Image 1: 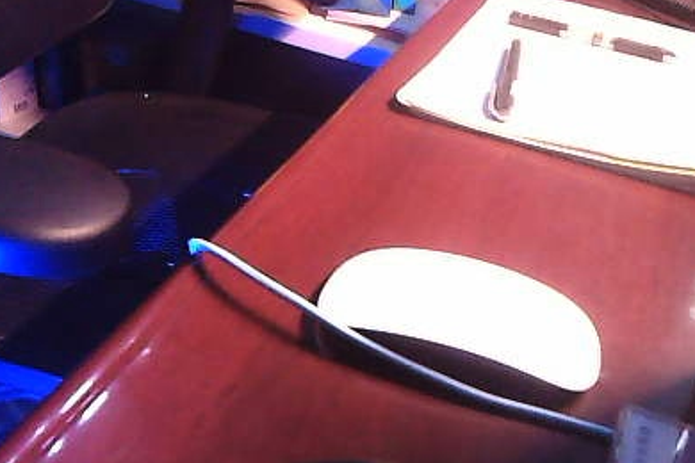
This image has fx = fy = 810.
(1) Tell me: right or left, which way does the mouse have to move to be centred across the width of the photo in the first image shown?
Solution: left
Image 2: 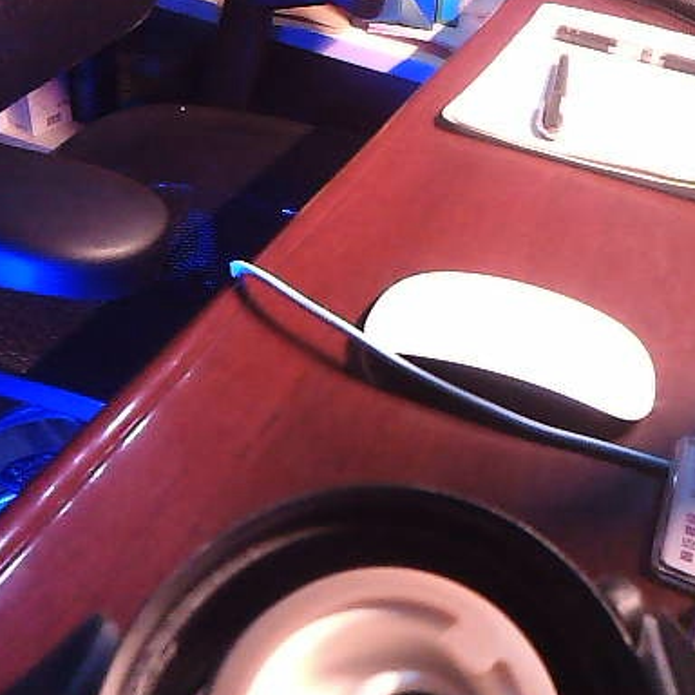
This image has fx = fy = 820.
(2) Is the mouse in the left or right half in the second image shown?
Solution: right
